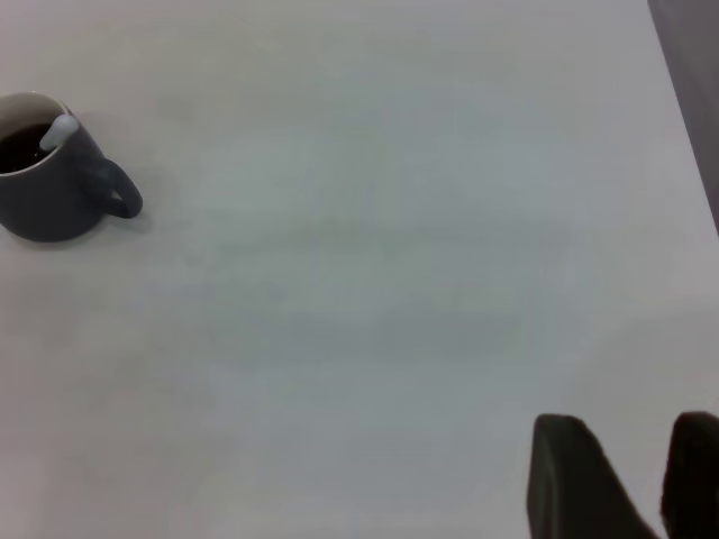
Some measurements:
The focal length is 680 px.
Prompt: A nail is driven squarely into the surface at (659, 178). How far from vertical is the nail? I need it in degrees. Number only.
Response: 0

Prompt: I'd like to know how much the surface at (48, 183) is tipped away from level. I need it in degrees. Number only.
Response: 87

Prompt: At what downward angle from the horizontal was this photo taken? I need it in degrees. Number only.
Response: 60

